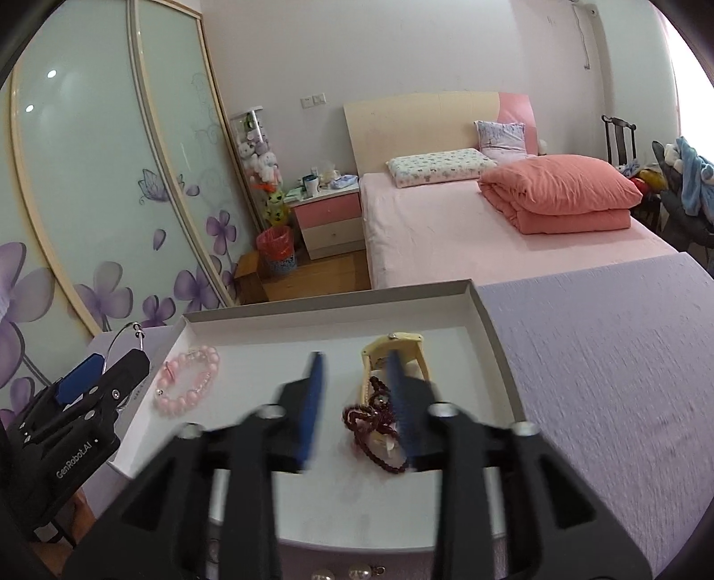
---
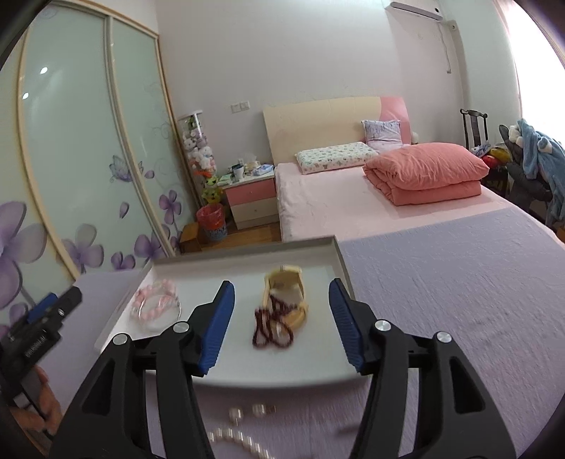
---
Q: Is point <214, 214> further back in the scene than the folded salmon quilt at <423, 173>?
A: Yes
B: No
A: A
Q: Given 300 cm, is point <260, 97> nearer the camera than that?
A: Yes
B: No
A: A
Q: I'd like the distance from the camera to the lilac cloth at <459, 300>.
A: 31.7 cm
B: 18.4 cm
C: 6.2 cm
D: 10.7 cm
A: B
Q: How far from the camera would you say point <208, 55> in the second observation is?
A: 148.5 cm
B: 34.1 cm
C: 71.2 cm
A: A
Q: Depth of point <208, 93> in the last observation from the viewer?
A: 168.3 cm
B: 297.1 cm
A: A
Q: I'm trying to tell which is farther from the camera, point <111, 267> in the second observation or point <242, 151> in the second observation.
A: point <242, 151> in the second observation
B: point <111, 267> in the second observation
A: A
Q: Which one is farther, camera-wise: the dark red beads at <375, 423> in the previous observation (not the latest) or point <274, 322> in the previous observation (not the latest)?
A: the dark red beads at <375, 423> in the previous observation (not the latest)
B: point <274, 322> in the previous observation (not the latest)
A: B
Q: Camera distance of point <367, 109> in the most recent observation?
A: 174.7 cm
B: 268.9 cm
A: A
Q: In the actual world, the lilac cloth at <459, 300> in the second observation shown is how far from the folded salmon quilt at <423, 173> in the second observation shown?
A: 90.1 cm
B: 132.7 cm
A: A
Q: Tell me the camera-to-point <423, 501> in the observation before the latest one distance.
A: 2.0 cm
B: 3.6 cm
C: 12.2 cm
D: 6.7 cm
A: C
